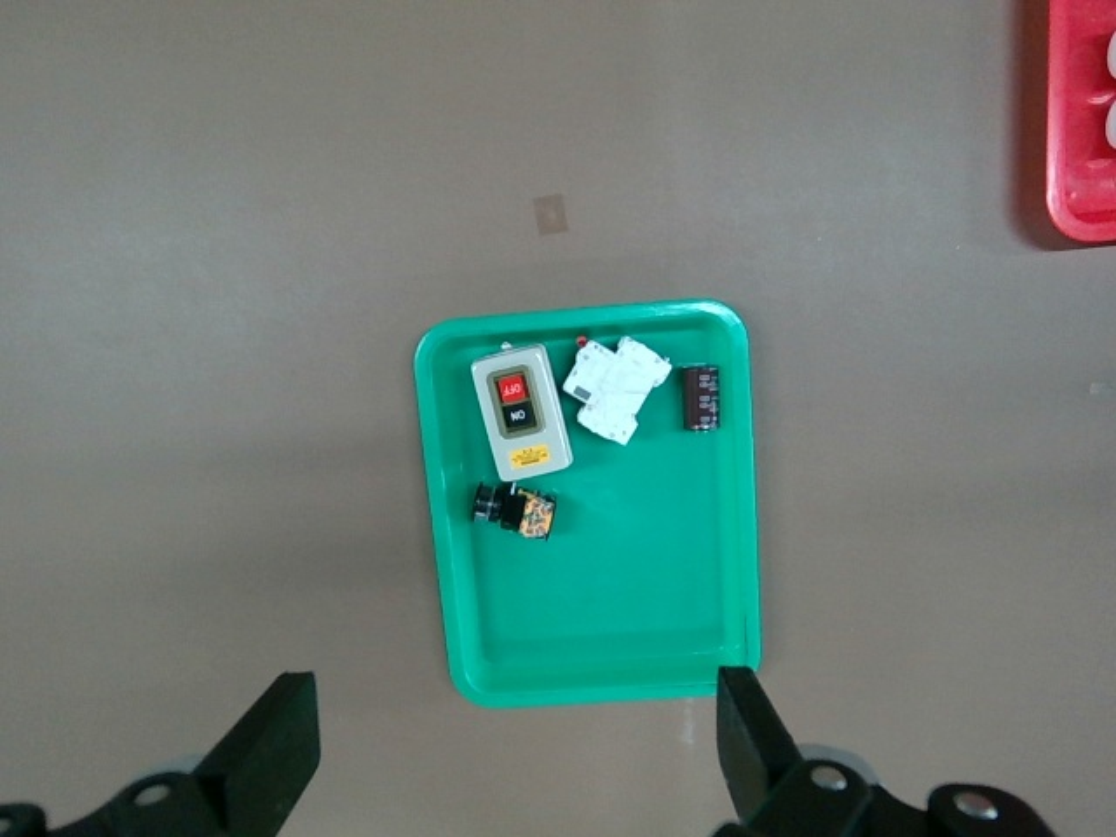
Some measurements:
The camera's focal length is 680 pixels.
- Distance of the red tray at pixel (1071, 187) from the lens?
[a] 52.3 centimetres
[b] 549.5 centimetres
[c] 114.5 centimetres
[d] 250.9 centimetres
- a
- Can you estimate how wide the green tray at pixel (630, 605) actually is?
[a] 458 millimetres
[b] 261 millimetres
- b
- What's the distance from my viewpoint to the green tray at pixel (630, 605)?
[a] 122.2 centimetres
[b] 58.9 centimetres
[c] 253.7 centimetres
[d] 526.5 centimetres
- b
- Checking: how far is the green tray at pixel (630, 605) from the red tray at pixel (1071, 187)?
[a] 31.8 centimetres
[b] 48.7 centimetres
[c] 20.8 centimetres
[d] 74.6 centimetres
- b
